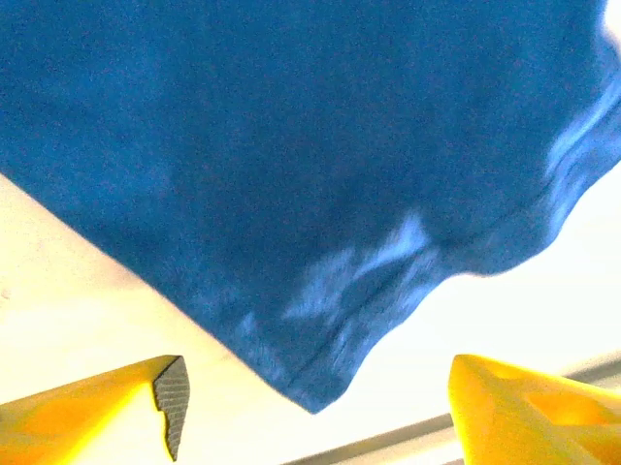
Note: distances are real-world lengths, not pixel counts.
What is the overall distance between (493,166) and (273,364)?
99 mm

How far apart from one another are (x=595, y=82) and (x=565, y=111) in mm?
11

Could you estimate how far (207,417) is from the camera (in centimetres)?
14.2

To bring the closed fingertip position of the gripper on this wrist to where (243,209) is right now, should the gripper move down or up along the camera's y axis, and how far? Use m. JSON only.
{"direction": "up", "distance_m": 0.041}

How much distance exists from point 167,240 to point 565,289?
6.04 inches

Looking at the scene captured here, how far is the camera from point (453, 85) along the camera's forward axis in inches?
4.29

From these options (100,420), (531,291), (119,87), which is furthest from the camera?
(531,291)

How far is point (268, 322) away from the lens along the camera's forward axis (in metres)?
0.128

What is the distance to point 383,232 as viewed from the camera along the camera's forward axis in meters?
0.123

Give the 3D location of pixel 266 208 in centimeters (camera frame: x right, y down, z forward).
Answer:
(-1.3, -0.7, 11.4)

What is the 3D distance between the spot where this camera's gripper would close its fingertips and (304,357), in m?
0.044

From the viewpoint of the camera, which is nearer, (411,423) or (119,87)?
(119,87)

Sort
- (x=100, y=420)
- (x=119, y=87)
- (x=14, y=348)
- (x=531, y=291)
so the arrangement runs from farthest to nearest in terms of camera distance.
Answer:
(x=531, y=291)
(x=14, y=348)
(x=119, y=87)
(x=100, y=420)

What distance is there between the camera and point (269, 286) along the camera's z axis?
0.123 metres

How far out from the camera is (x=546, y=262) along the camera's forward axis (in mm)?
147

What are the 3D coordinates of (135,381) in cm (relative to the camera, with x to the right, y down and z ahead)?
(-3.6, 3.0, 7.7)

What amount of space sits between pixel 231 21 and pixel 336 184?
5.2 cm

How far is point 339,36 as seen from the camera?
3.94 inches

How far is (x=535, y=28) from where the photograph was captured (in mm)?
106

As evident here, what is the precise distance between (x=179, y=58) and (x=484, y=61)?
0.272 feet

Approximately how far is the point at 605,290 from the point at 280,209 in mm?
144

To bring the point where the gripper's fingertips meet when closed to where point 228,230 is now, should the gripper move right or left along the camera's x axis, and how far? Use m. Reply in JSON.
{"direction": "left", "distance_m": 0.026}

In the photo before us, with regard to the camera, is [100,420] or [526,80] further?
[526,80]

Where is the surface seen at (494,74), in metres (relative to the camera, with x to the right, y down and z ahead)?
(0.052, -0.045, 0.108)

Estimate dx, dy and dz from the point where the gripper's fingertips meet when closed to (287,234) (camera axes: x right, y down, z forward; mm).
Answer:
(-9, -34, 24)

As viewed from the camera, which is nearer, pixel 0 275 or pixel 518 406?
pixel 518 406

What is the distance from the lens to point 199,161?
0.106 m
